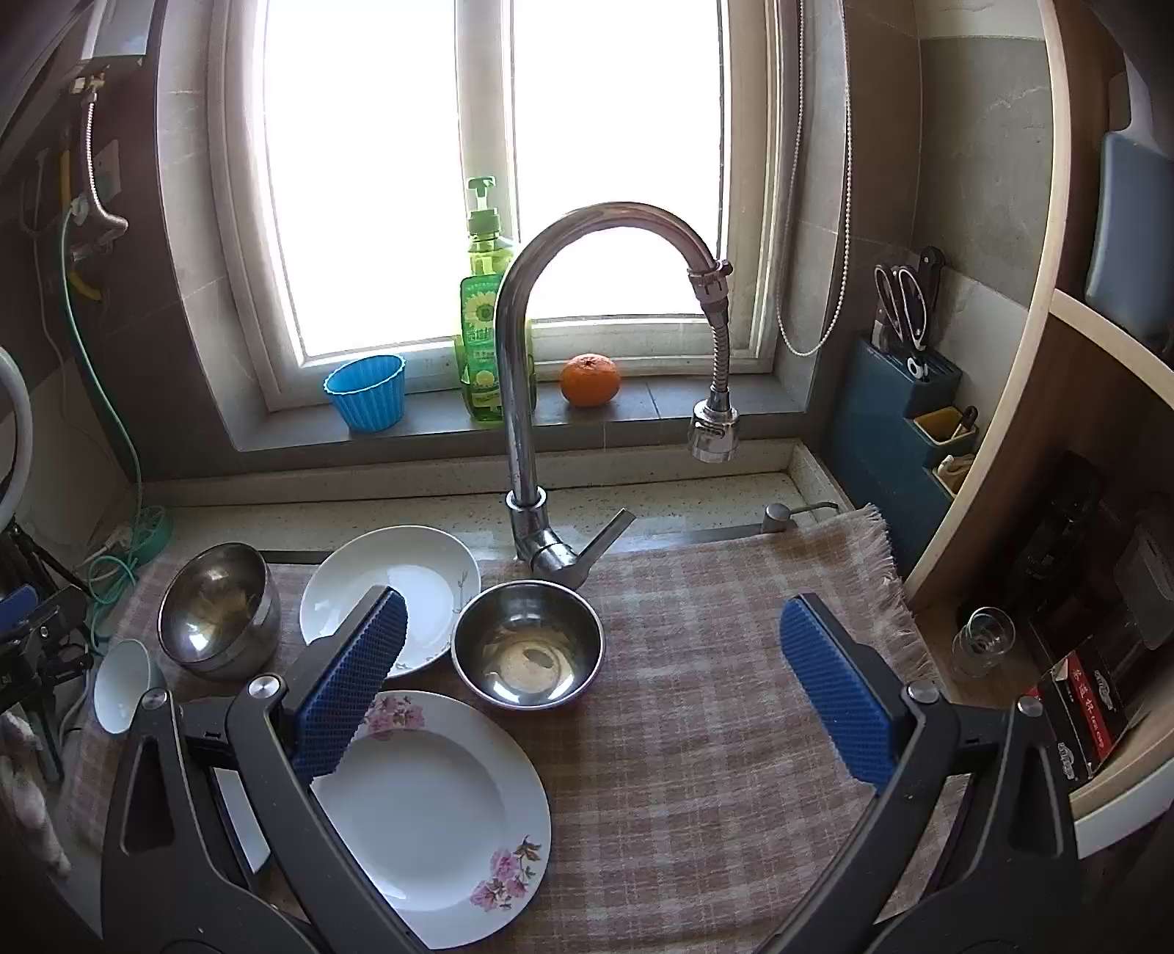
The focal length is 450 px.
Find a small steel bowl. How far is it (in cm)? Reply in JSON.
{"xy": [527, 641], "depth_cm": 34.1}
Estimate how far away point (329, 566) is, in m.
0.39
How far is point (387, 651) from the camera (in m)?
0.09
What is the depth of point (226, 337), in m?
0.47
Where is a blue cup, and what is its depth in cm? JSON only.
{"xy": [381, 389], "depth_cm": 49.8}
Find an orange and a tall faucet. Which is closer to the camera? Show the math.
Orange: at (588, 379), depth ≈ 53.0 cm
Tall faucet: at (548, 558), depth ≈ 38.3 cm
Depths: 38.3 < 53.0
Answer: tall faucet
